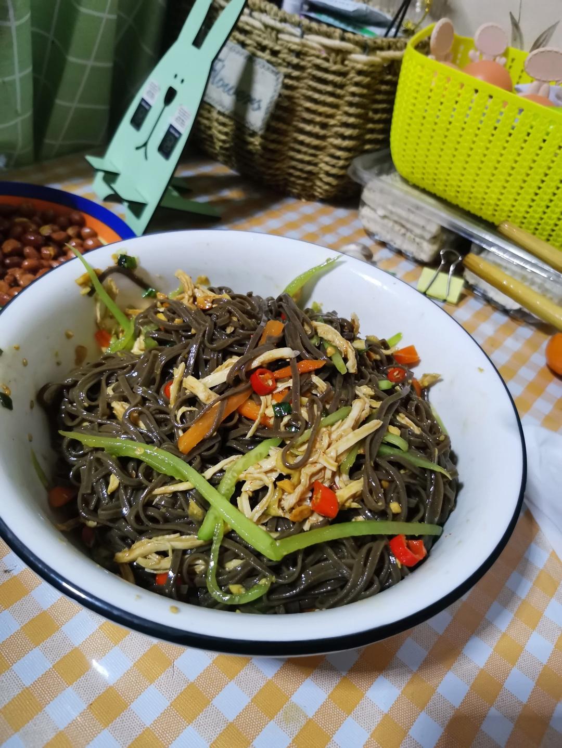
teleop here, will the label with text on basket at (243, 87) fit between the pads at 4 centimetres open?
No.

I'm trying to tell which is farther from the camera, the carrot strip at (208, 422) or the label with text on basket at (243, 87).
label with text on basket

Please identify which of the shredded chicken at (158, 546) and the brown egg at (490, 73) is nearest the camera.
shredded chicken

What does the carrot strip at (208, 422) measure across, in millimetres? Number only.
7

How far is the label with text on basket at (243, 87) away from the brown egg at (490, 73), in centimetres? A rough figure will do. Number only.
20

